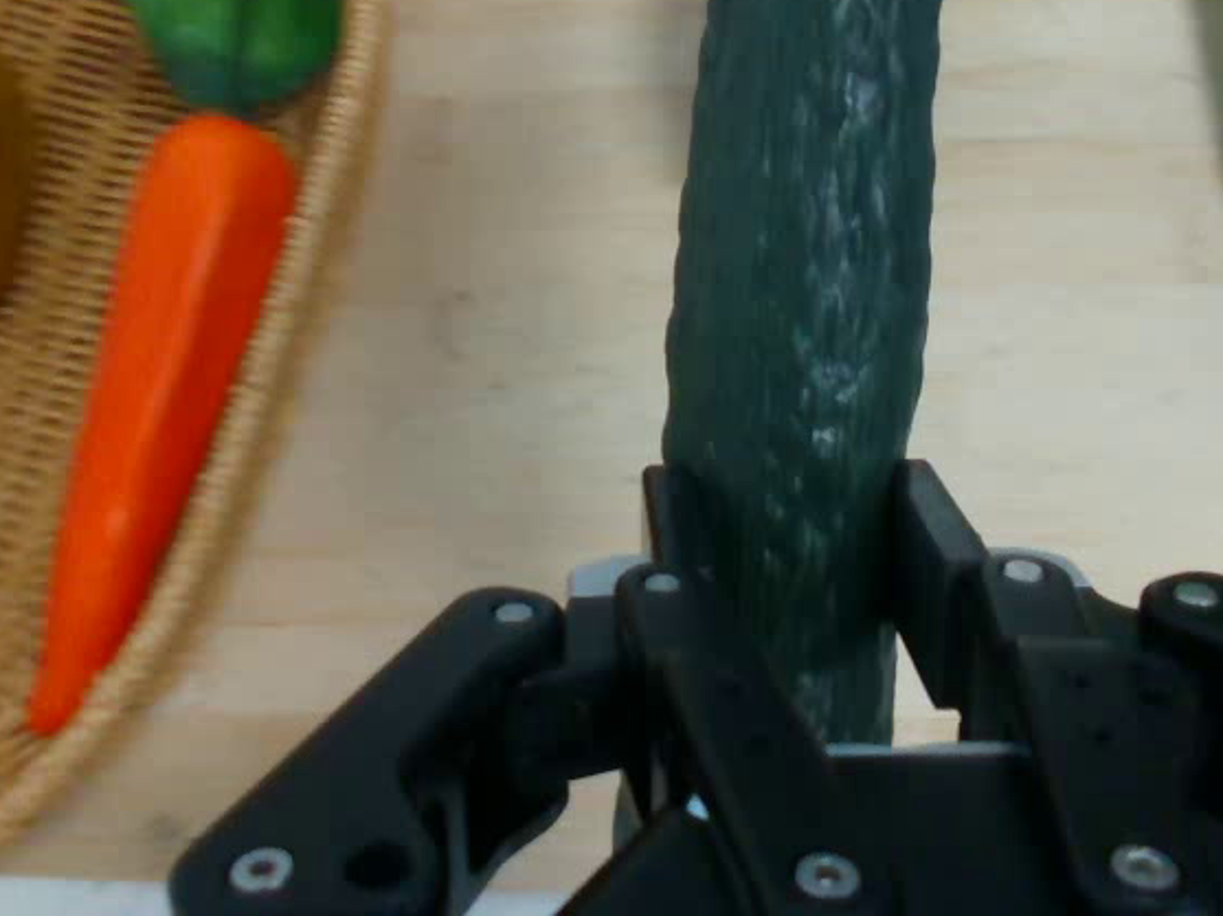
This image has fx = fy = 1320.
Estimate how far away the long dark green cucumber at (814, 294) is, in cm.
18.7
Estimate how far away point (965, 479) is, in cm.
36.1
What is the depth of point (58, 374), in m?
0.405
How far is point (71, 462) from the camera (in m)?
0.394
